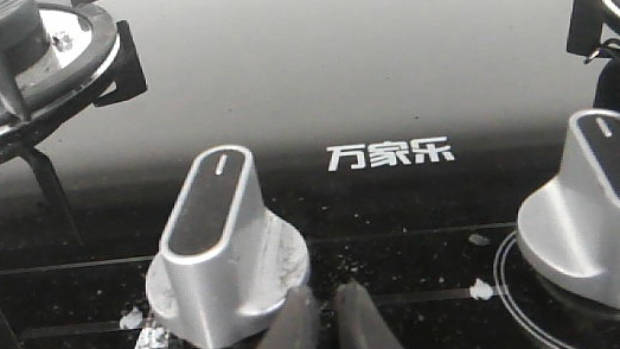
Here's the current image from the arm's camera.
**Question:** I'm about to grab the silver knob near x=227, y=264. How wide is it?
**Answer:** About 1.5in, judging by the image.

